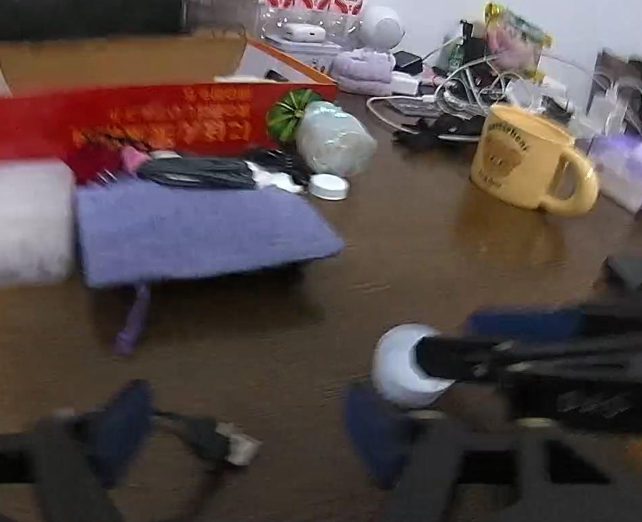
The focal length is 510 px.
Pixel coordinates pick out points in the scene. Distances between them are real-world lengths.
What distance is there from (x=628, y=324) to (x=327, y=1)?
70.9cm

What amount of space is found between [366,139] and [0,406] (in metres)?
0.34

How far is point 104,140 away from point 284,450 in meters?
0.26

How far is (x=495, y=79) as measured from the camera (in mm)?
920

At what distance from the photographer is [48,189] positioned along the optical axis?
266mm

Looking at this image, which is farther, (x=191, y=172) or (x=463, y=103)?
(x=463, y=103)

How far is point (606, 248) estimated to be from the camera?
17.70 inches

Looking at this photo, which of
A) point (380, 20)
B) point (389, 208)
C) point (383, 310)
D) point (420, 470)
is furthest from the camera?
point (380, 20)

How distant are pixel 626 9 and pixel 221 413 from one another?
1420 mm

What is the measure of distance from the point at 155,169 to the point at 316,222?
0.11 m

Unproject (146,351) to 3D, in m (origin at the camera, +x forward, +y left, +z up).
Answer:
(0.232, 0.084, -0.044)

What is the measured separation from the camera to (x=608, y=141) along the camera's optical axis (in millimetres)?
586

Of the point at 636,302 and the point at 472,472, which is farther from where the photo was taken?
the point at 636,302

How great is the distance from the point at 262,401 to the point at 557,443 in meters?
0.16

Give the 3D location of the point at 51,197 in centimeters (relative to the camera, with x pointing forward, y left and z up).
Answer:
(26.2, 15.5, 3.8)

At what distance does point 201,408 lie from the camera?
0.21m

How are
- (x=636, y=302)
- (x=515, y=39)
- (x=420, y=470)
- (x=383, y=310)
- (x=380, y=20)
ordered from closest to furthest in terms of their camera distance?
(x=420, y=470), (x=636, y=302), (x=383, y=310), (x=380, y=20), (x=515, y=39)

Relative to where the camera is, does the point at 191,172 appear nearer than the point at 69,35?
Yes

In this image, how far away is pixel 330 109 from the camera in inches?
16.41

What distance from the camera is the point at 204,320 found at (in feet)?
0.85

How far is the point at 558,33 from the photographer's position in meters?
1.01

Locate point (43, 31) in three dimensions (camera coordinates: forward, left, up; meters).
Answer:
(0.532, 0.346, 0.302)

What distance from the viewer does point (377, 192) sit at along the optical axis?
1.421ft
